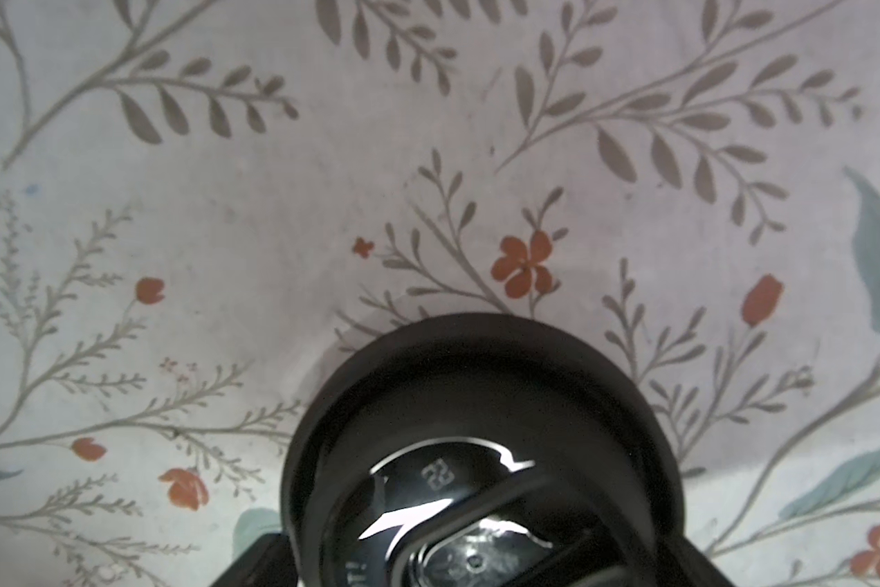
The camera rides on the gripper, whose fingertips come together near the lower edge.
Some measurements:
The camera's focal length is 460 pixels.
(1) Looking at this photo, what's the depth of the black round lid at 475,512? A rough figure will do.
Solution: The depth is 3 inches.
